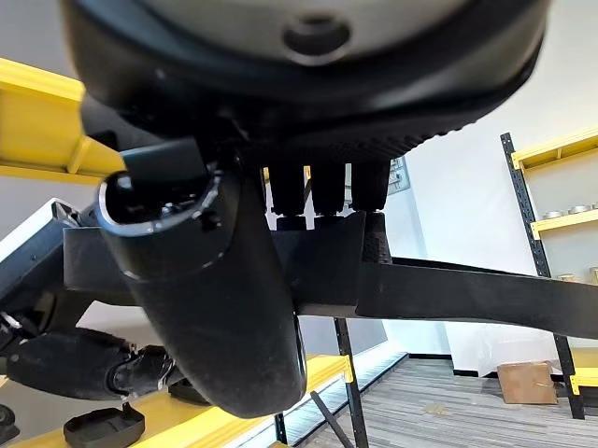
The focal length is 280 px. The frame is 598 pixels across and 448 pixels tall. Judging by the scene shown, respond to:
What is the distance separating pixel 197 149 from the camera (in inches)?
2.38

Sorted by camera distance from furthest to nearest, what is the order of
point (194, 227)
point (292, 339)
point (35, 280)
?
point (35, 280)
point (292, 339)
point (194, 227)

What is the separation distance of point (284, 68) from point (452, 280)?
8.1 centimetres

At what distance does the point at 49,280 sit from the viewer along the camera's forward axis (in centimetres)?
18.1

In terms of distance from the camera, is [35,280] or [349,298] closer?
[349,298]

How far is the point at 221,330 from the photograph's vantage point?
0.074 meters

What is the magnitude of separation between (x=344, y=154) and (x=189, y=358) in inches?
2.75

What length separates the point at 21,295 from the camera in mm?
174

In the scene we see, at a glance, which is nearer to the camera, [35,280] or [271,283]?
[271,283]

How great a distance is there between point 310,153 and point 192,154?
1.06 inches

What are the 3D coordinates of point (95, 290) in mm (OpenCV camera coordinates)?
(-76, 21, 105)

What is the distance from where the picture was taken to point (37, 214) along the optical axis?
0.189 metres

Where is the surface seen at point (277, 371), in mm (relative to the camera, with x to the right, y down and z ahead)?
(-6, 41, 84)

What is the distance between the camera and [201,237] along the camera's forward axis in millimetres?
65

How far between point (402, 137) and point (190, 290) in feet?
0.203

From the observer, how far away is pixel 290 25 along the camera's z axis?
0.141 ft

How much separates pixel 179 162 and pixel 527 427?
1753mm

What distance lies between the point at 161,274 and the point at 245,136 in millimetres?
37

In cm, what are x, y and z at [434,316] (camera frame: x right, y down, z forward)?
(4.3, 2.7, 9.1)

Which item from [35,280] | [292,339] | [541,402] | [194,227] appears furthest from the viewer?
[541,402]

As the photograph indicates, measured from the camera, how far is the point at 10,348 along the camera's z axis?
0.170m

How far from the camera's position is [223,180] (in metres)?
0.064

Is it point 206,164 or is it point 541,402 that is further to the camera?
point 541,402
